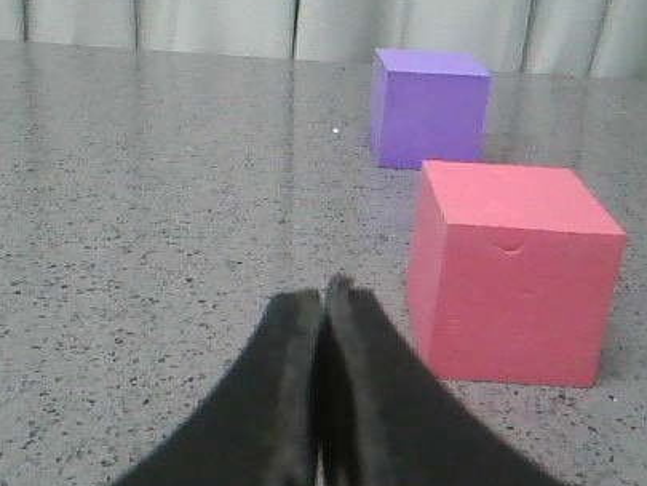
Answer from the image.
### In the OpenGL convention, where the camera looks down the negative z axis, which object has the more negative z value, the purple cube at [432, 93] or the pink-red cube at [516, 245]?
the purple cube

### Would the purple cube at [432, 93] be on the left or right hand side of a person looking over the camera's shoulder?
right

